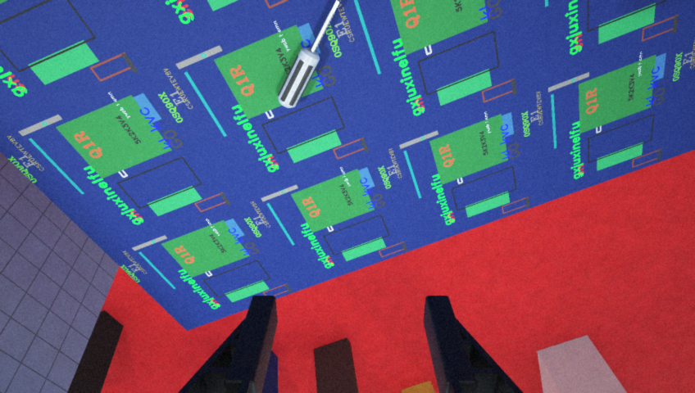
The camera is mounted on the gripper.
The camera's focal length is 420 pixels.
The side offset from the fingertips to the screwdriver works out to 4.1 cm left.
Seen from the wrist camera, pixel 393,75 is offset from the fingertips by 4.3 cm right.
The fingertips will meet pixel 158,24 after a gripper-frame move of 16.5 cm left, 7.9 cm up and 27.5 cm forward.
